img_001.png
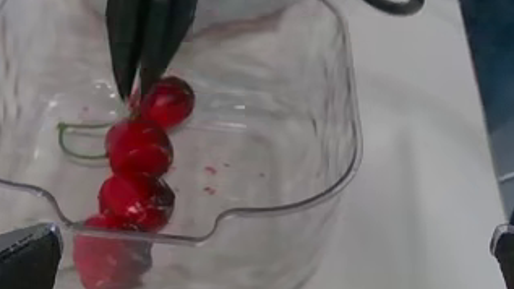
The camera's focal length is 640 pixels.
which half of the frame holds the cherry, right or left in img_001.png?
left
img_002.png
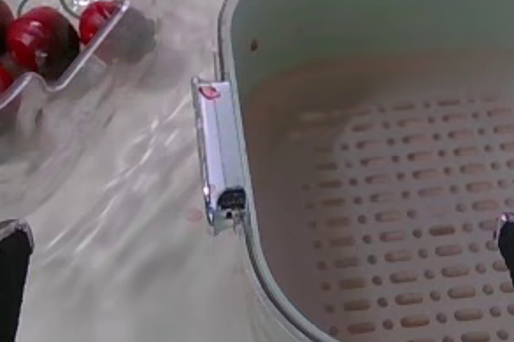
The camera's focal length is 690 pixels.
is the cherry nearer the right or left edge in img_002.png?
left
